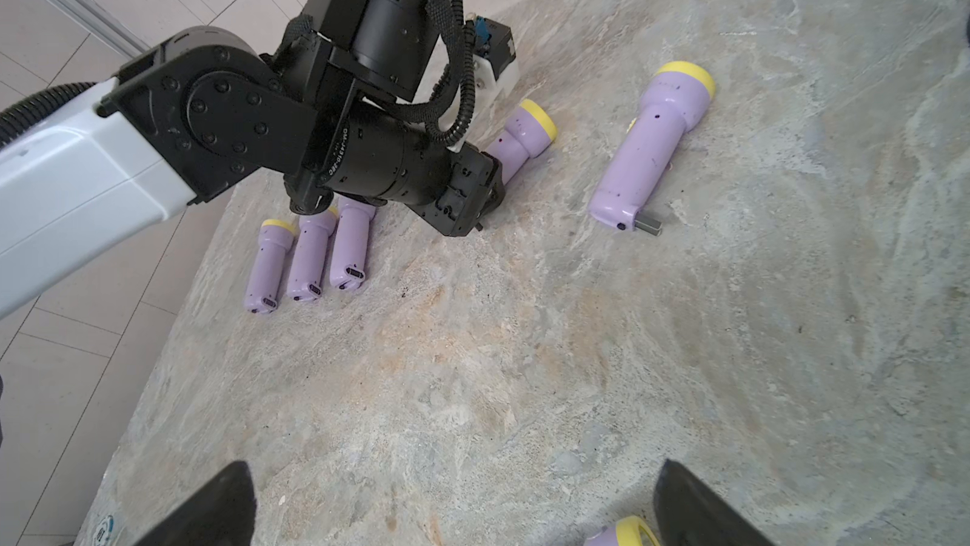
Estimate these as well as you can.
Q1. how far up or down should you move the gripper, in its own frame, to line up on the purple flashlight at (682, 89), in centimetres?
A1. up by 5.1

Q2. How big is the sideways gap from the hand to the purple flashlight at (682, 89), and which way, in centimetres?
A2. right by 17.0

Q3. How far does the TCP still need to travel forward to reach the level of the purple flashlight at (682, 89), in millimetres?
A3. 254

